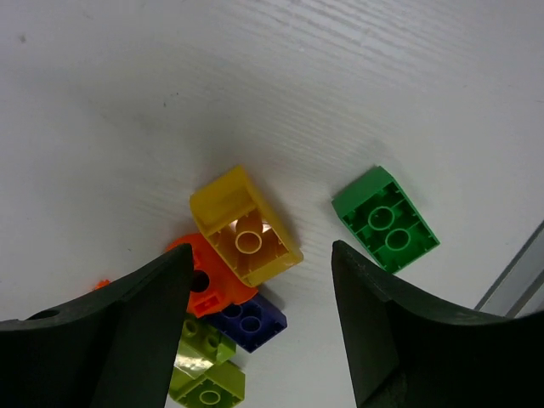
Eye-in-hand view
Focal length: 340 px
1. A vertical line sweeps across the photo from left to right. Which does it reach last, the purple-blue brick at x=253, y=322 or the green lego at x=375, y=208?
The green lego.
2. Suppose the purple-blue brick at x=253, y=322 and the green lego at x=375, y=208 swapped positions. From the camera's view, which side of the purple-blue brick at x=253, y=322 would the green lego at x=375, y=208 sit on, right or left?
Left.
3. Scanning upward from the bottom edge of the image, which of the purple-blue brick at x=253, y=322 or the green lego at x=375, y=208 do you hit last?
The green lego.
